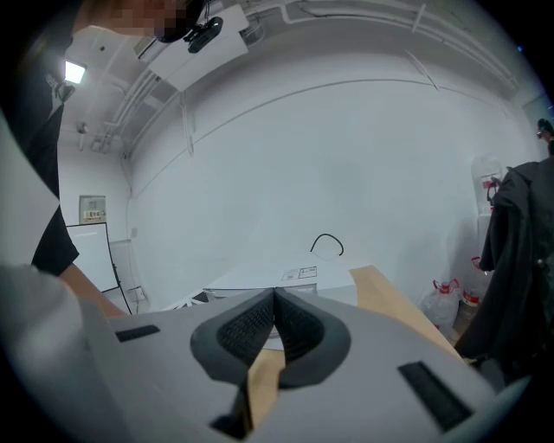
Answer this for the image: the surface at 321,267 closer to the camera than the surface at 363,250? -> yes
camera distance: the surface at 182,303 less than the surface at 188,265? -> yes
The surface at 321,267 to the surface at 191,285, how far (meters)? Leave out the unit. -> 1.313
